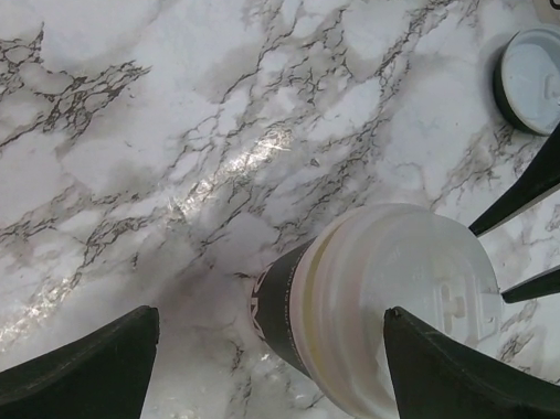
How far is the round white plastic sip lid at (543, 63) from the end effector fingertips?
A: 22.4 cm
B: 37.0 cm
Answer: B
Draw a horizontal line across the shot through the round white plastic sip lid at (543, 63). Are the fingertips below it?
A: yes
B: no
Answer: A
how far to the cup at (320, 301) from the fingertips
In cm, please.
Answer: 2.0 cm
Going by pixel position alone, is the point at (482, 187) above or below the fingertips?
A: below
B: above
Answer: B
